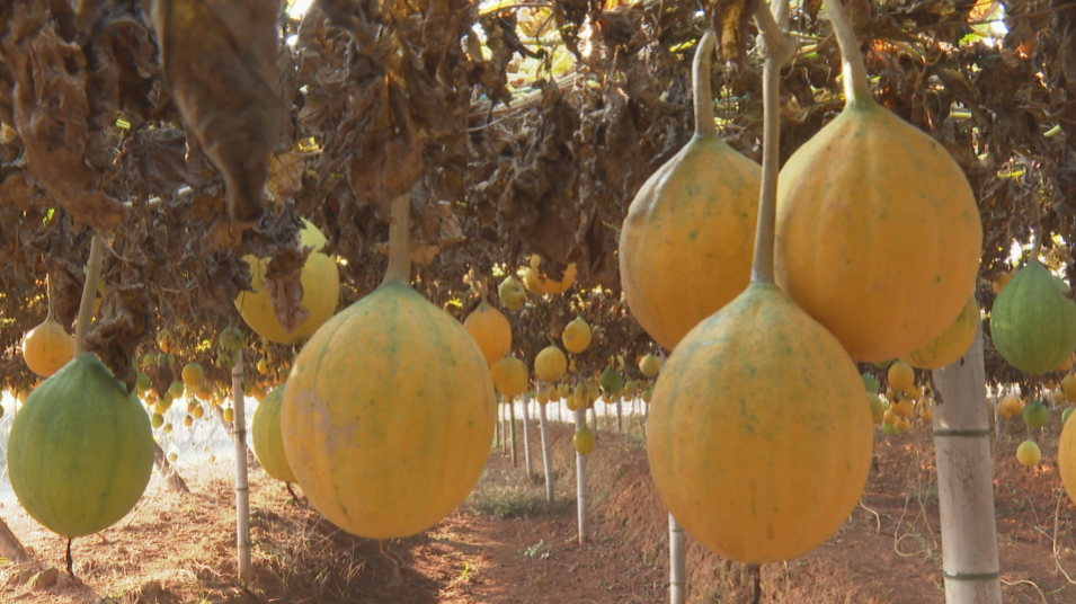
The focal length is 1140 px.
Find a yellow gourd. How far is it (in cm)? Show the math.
Pixel: (389, 409)
Edges: (375, 538), (409, 200)
Size in pixels = sqrt((409 - 375)**2 + (538 - 200)**2) = 340 px
True size ~ 17.1 cm
Distance = focal length * true size / size in pixels = 1140 * 17.1 / 340 = 57.3 cm
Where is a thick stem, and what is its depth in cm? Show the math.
Pixel: (770, 144)
Edges: (763, 282), (767, 9)
Size in pixels = sqrt((767 - 763)**2 + (282 - 9)**2) = 273 px
True size ~ 12.0 cm
Distance = focal length * true size / size in pixels = 1140 * 12.0 / 273 = 50.1 cm
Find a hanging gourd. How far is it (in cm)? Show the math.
Pixel: (750, 418)
Edges: (755, 562), (764, 8)
Size in pixels = sqrt((764 - 755)**2 + (562 - 8)**2) = 554 px
True size ~ 23.6 cm
Distance = focal length * true size / size in pixels = 1140 * 23.6 / 554 = 48.6 cm
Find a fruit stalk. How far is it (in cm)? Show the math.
Pixel: (87, 294)
Edges: (76, 357), (98, 234)
Size in pixels = sqrt((98 - 76)**2 + (357 - 234)**2) = 125 px
True size ~ 8.6 cm
Distance = focal length * true size / size in pixels = 1140 * 8.6 / 125 = 78.4 cm
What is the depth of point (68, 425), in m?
0.791
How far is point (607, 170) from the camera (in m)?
0.809
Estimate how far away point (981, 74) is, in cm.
88.7
